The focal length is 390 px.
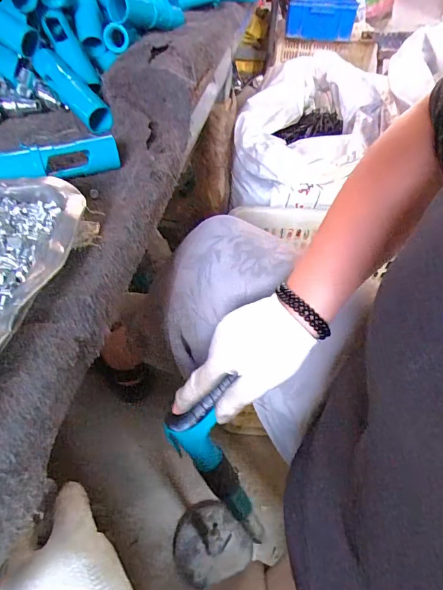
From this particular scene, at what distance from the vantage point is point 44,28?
0.438 metres

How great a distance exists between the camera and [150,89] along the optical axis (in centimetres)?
41.6

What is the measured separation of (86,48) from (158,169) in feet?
0.765

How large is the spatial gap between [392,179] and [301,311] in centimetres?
14.2

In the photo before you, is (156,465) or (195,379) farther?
(156,465)

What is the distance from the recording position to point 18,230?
26.7cm

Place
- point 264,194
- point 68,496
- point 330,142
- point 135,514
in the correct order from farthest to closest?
1. point 264,194
2. point 330,142
3. point 135,514
4. point 68,496

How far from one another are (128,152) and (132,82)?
4.70 inches

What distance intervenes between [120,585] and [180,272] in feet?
1.102

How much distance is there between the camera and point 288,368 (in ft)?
1.135

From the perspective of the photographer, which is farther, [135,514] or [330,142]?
[330,142]

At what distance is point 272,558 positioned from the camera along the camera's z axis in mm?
640

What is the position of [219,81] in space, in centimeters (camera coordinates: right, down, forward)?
(-0.5, -40.8, 74.2)

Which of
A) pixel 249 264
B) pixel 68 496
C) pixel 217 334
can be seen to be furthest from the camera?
pixel 249 264

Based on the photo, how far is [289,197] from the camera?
84.4 cm

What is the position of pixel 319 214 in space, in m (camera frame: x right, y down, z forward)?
(0.194, -0.160, 0.769)

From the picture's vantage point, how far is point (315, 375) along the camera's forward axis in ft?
1.324

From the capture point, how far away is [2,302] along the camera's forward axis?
0.232 m

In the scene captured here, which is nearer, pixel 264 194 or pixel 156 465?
pixel 156 465

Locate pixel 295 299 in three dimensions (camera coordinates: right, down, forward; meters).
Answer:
(0.066, 0.004, 0.345)

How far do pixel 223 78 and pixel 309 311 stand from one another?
0.586m

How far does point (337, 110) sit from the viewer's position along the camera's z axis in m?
1.019

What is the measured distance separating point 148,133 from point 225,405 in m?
0.266
